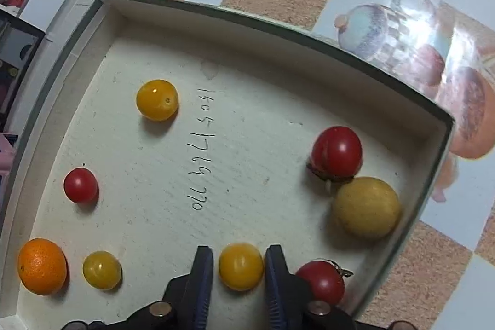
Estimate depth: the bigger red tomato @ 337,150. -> 0.105 meters
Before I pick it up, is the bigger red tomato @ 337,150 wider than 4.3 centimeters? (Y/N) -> N
